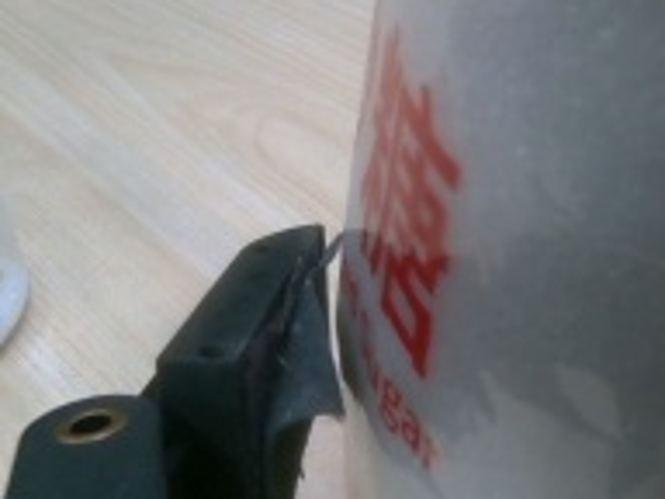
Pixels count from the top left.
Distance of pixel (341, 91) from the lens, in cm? 31.2 cm
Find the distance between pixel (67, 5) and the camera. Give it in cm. 38.6 cm
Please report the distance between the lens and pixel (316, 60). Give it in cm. 33.6 cm
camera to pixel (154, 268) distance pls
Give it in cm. 22.5 cm
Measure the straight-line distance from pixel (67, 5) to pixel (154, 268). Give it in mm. 217 mm
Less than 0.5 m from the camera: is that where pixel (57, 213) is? Yes
